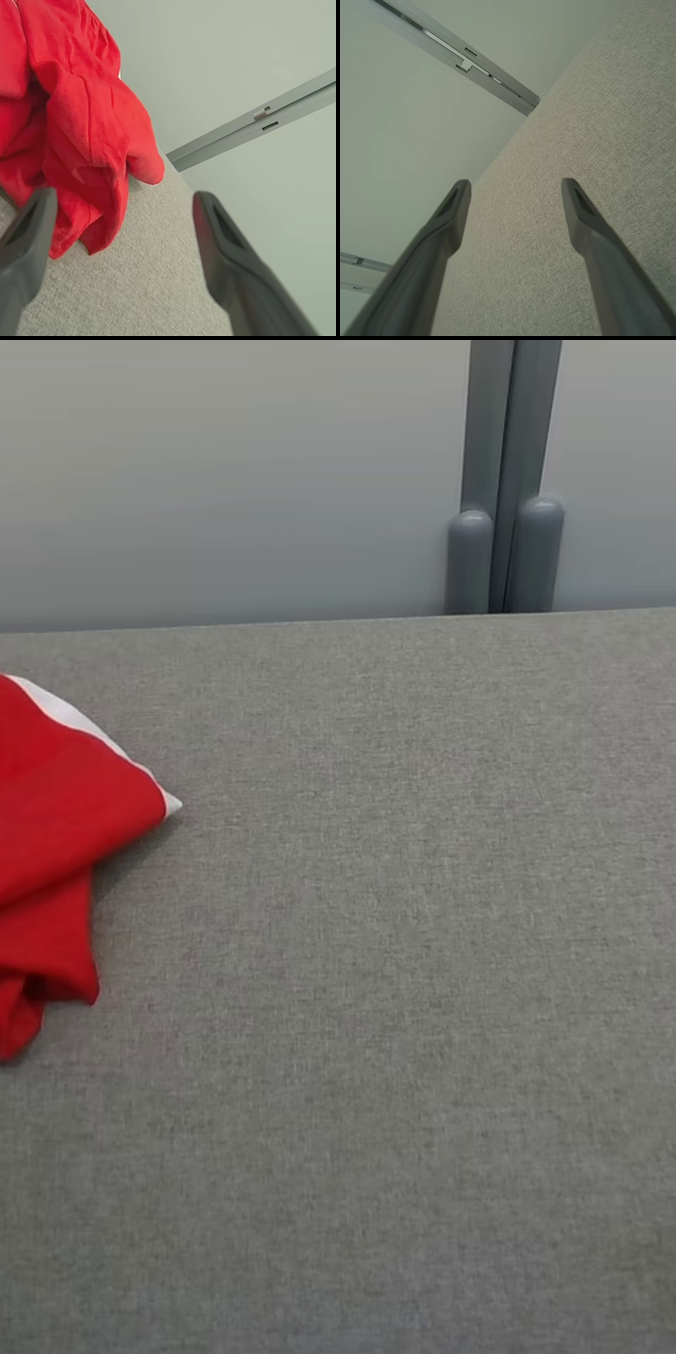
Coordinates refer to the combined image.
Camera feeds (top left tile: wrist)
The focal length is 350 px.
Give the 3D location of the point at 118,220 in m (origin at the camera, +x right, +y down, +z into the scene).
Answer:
(-0.029, 0.031, 0.203)

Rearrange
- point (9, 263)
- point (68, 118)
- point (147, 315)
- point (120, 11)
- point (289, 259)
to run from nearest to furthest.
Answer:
point (9, 263)
point (68, 118)
point (147, 315)
point (120, 11)
point (289, 259)

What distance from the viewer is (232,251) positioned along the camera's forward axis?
8.7 cm

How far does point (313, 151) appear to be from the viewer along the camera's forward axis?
77.1cm

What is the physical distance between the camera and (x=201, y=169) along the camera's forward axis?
812 millimetres

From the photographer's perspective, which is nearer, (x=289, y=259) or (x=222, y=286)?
(x=222, y=286)

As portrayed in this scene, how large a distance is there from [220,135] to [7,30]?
2.045ft

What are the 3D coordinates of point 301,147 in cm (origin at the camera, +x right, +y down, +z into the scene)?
(27.5, -4.3, 76.7)

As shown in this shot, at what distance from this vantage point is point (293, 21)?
0.606m

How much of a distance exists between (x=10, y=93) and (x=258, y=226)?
83.7 cm

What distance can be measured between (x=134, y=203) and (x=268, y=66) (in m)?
0.458

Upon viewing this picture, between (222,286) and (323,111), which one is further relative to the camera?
(323,111)

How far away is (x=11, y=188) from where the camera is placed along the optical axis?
0.176 metres

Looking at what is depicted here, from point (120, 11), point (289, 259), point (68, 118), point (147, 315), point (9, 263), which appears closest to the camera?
point (9, 263)

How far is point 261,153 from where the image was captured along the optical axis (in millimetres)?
783

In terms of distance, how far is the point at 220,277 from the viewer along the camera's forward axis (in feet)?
0.285

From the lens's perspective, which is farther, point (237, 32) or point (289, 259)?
point (289, 259)

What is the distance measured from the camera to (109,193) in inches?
7.36

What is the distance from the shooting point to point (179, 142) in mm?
765

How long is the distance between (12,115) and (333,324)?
1.258 meters

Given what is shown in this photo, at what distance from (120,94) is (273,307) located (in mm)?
150

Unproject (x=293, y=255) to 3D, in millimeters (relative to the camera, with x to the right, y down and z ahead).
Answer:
(331, 234, 964)

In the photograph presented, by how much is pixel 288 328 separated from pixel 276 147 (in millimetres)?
732
